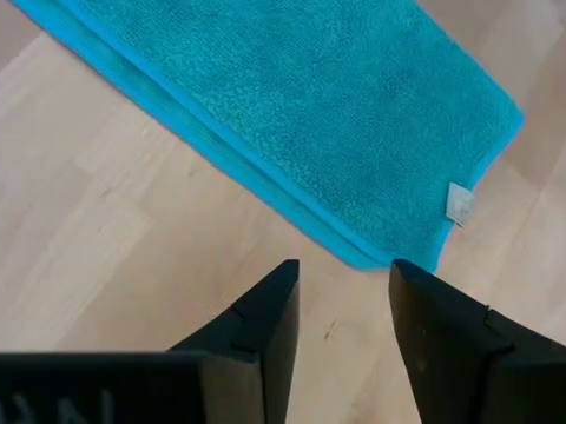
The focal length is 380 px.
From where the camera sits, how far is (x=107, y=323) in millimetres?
181

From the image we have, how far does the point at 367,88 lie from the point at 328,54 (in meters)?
0.03

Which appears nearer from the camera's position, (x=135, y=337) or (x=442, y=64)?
(x=135, y=337)

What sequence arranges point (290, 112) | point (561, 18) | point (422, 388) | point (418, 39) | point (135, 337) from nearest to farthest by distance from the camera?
1. point (422, 388)
2. point (135, 337)
3. point (290, 112)
4. point (418, 39)
5. point (561, 18)

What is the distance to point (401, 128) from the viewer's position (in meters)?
0.23

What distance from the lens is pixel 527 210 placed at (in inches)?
9.72

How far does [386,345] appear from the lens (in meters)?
0.21

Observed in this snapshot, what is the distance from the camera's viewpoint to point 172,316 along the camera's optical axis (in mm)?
188

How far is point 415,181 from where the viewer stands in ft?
0.74

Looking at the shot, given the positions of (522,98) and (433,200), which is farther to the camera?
(522,98)

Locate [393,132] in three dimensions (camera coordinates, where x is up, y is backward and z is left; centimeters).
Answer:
(4.8, -22.5, -6.6)

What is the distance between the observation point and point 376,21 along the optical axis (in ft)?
0.74

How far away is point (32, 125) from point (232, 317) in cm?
16.2

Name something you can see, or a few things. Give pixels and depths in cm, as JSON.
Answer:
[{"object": "small white tag", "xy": [460, 204], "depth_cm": 23.2}]

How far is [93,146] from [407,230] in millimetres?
171

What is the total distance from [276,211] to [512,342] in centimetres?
15.2

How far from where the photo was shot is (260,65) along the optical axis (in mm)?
208

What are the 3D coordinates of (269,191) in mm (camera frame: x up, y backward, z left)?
(11, -204, 7)
